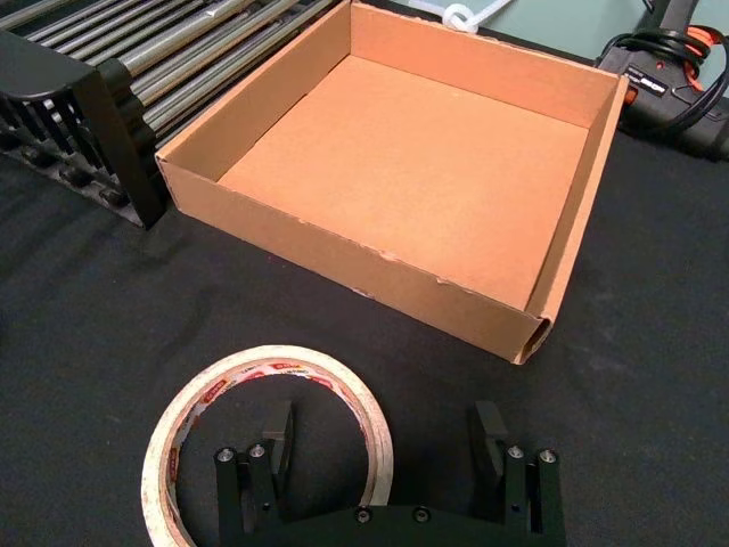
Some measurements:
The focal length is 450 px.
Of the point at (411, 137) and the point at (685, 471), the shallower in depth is the point at (685, 471).
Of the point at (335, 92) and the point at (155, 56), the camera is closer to the point at (155, 56).
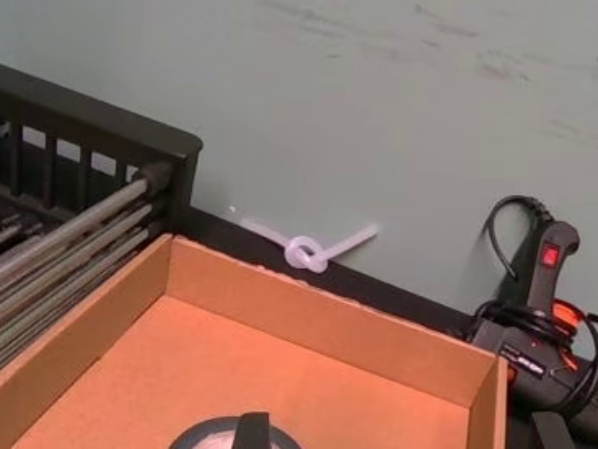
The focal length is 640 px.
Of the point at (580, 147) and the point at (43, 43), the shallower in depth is the point at (580, 147).
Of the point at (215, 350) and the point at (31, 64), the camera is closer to the point at (215, 350).
